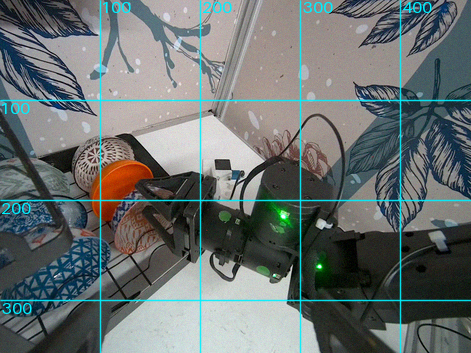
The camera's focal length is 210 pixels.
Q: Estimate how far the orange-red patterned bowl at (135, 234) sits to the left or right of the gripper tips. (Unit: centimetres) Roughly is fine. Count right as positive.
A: -11
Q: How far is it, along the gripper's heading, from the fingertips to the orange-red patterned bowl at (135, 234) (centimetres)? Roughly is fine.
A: 20
